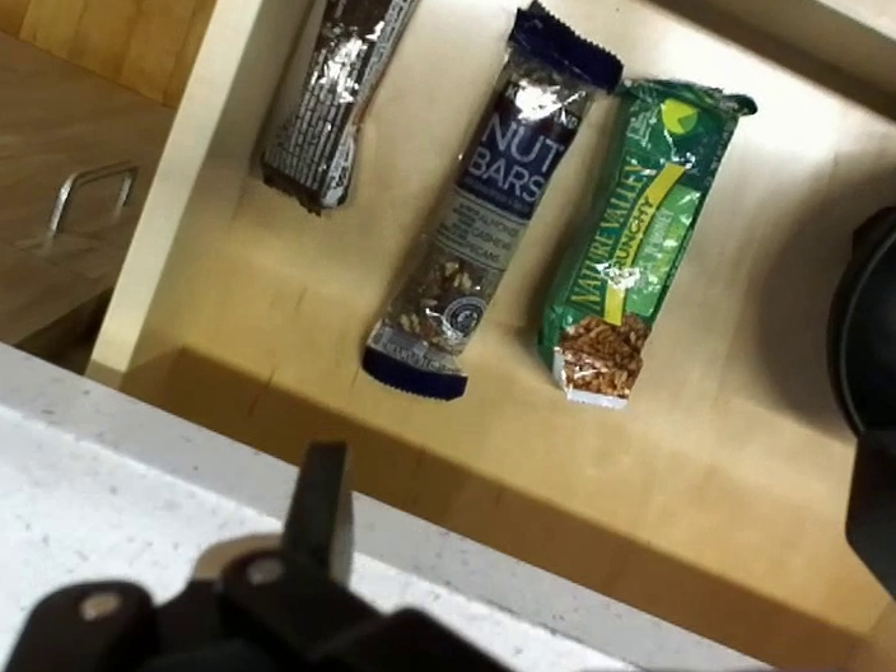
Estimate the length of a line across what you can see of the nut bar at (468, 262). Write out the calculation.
Actual size ≈ 15.6 cm
Edge pixels: (410, 392), (573, 33)
Apparent size = √((573 − 410)² + (392 − 33)²) = 394 px
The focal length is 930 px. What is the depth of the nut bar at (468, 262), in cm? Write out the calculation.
Distance = focal length × actual size ÷ apparent size = 930 × 15.6 ÷ 394 = 36.8 cm
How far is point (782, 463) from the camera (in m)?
0.41
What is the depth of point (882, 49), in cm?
29.3
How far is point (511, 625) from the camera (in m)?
0.26
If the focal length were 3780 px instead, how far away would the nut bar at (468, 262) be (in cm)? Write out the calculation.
Distance = focal length × actual size ÷ apparent size = 3780 × 15.6 ÷ 394 = 149.7 cm
